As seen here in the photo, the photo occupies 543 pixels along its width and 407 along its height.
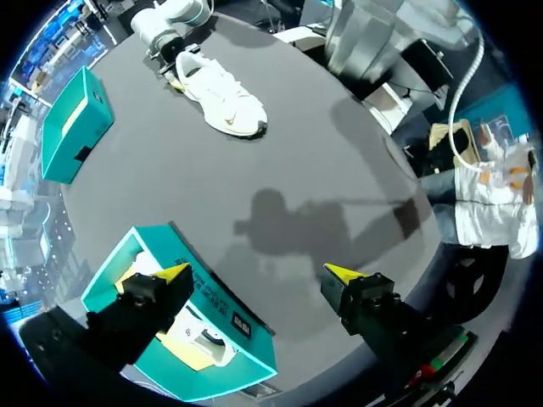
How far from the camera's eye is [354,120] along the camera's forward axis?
41.7 centimetres

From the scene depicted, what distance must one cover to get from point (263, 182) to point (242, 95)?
19.6 cm

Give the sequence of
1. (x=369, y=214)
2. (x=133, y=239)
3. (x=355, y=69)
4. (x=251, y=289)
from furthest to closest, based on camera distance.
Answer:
(x=355, y=69)
(x=369, y=214)
(x=251, y=289)
(x=133, y=239)

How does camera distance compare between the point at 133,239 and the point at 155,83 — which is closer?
the point at 133,239

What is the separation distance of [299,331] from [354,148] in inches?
19.42

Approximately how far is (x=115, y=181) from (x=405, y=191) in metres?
0.828

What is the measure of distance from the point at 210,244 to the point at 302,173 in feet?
0.843

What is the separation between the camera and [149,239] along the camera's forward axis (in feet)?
0.826

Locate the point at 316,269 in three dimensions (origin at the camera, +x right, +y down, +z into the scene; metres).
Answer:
(0.116, 0.152, 0.382)

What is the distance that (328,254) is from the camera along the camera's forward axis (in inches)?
15.19

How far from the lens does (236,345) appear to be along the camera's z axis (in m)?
0.225

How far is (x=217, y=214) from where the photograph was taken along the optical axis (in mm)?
377

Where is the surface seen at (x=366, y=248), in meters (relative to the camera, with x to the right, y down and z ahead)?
(0.254, 0.114, 0.393)

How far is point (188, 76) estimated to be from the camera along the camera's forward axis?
359 millimetres

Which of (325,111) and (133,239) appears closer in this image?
(133,239)

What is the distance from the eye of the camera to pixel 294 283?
0.376m

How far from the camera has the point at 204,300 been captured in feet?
0.872

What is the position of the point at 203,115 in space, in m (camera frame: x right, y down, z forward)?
(-0.155, -0.218, 0.392)

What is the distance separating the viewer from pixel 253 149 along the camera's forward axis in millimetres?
393

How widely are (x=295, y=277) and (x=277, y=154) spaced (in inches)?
11.06

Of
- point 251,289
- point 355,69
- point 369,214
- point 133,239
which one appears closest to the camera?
point 133,239

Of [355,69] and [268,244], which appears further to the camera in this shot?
[355,69]

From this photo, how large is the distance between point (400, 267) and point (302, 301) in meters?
0.315
